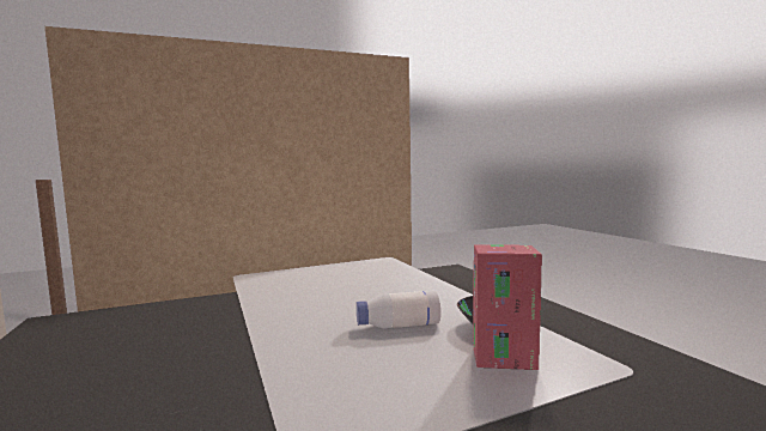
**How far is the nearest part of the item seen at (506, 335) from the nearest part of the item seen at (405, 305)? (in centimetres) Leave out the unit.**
6.4

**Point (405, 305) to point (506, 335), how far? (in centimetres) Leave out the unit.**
14.1

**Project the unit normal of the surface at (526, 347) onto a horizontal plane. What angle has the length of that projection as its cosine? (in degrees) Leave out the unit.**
0

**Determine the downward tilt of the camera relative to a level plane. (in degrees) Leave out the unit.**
7

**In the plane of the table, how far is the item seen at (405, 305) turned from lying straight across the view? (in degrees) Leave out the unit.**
10

